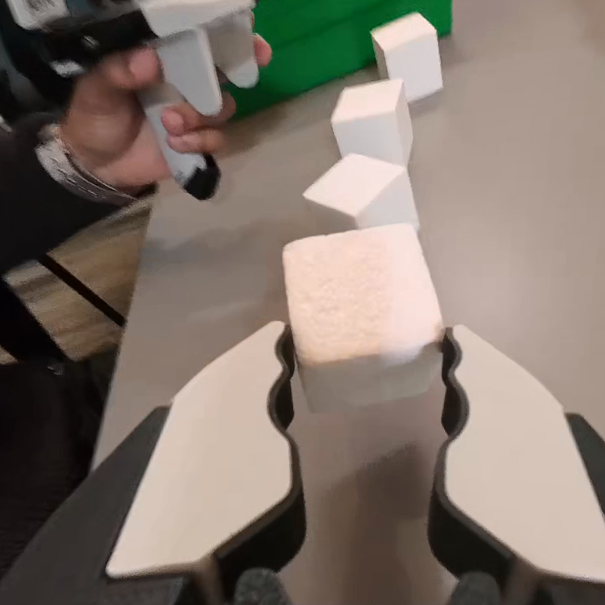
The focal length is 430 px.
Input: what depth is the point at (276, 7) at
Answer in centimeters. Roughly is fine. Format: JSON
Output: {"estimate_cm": 46}
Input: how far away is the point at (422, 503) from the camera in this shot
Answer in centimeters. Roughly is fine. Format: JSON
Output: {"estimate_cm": 18}
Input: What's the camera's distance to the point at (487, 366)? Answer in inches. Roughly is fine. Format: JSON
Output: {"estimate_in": 4}
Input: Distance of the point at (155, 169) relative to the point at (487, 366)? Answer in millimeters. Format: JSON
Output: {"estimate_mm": 330}
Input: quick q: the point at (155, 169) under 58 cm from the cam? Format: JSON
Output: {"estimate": true}
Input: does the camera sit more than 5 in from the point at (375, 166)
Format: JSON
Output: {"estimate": true}
